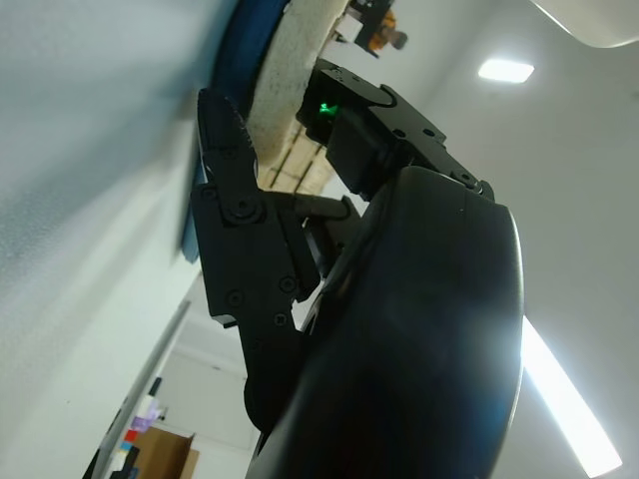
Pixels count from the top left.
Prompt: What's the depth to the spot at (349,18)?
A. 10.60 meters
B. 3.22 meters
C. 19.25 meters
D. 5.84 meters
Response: B.

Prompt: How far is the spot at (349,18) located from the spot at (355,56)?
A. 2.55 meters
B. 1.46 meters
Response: B.

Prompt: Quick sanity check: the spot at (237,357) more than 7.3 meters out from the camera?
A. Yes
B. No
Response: B.

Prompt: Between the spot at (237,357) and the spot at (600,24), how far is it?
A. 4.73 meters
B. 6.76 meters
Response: A.

